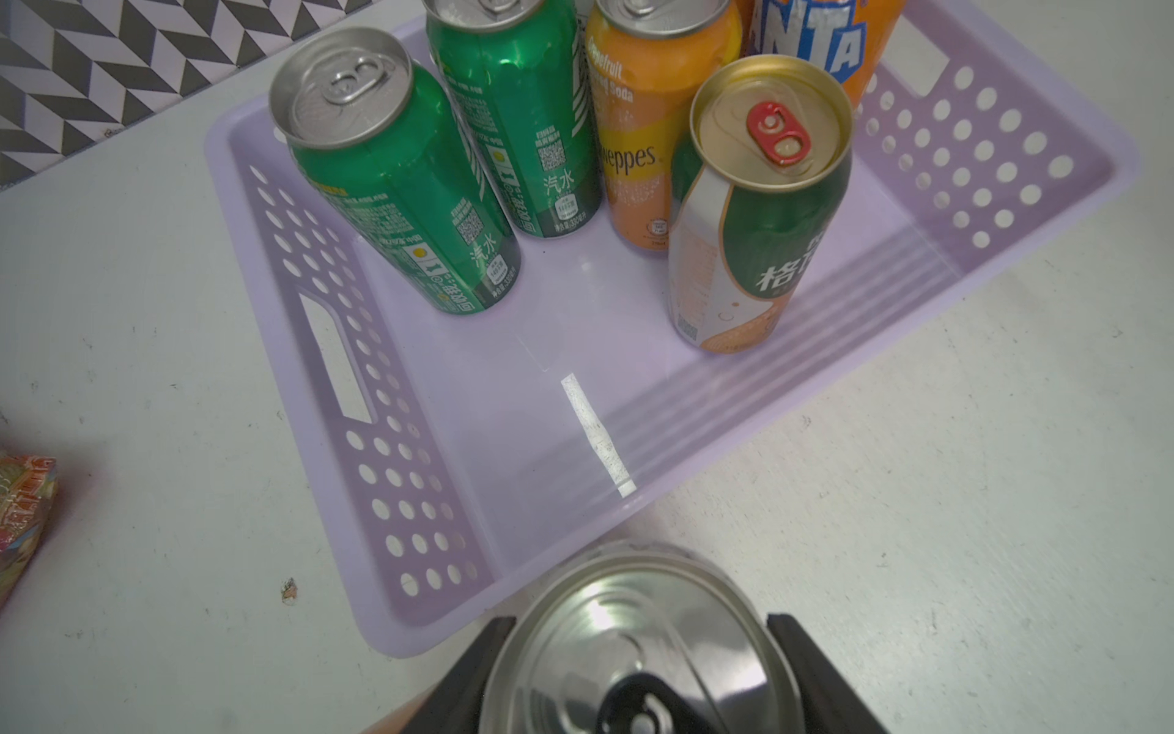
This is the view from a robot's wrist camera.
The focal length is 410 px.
Prompt: If you faced the camera, which of your ears, right or left, would be nearer to the green-and-gold can near (764, 154)?
(A) left
(B) right
Response: A

Prompt: If this photo were rotated 90 degrees clockwise, would the green can near (361, 108) be below or above the green-and-gold can near (764, 154)?
(A) above
(B) below
Response: A

Prompt: Would the NumPy slice img[:, img.shape[1] // 2:] include the green can near (361, 108)?
(A) no
(B) yes
Response: A

